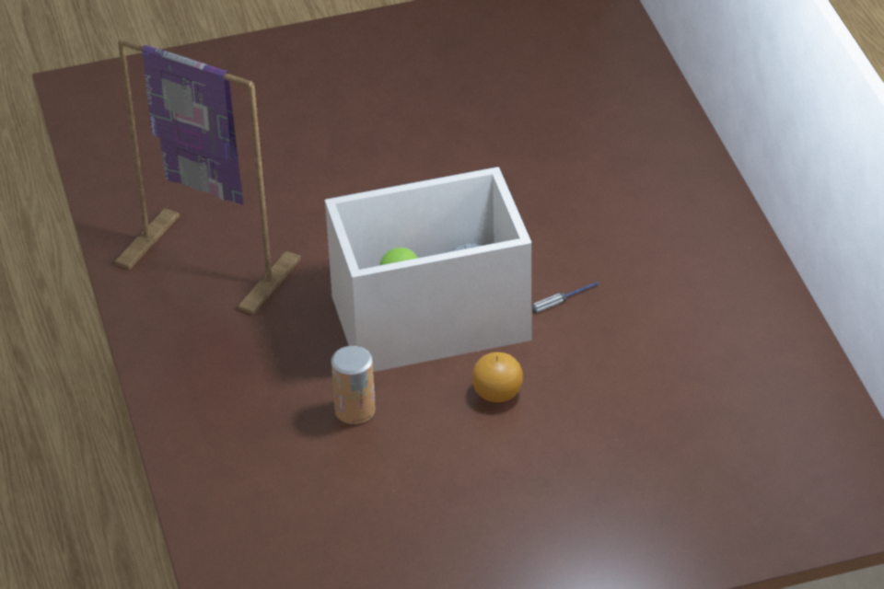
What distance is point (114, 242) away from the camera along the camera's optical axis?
4.723m

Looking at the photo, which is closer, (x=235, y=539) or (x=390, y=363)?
(x=235, y=539)

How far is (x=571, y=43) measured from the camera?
16.777 feet

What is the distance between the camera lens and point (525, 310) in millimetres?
4460

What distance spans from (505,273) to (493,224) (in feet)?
0.644

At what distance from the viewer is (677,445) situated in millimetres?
4319

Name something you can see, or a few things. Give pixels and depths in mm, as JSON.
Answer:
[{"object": "can", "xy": [353, 385], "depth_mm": 4308}]

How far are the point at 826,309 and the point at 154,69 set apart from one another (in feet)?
3.930

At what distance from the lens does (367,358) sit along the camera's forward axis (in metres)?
4.312

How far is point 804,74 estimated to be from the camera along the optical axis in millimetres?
4378

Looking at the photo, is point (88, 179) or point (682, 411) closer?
point (682, 411)

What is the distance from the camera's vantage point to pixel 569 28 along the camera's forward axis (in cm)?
514.8

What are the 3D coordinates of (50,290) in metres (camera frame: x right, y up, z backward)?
(-0.859, 0.009, -5.859)

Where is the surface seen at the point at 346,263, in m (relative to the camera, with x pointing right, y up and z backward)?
(-0.155, 0.050, -4.346)

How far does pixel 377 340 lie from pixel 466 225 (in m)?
0.280

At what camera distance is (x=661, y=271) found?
4630 mm

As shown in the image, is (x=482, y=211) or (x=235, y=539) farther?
(x=482, y=211)

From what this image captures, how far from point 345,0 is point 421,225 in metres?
2.188
